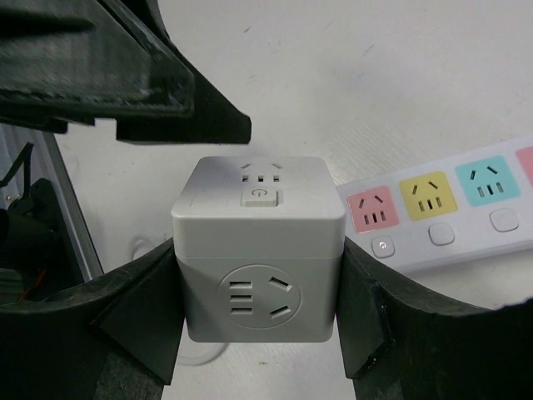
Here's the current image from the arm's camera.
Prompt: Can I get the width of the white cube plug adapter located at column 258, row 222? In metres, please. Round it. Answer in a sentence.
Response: From the image, the width of the white cube plug adapter located at column 258, row 222 is estimated at 0.06 metres.

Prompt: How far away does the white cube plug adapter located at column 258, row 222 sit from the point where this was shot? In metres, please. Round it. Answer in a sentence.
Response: The distance from the camera to the white cube plug adapter located at column 258, row 222 comes out to 0.10 metres.

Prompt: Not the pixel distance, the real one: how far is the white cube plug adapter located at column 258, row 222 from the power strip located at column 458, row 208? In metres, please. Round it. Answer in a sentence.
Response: The distance separating the white cube plug adapter located at column 258, row 222 and the power strip located at column 458, row 208 is roughly 0.19 metres.

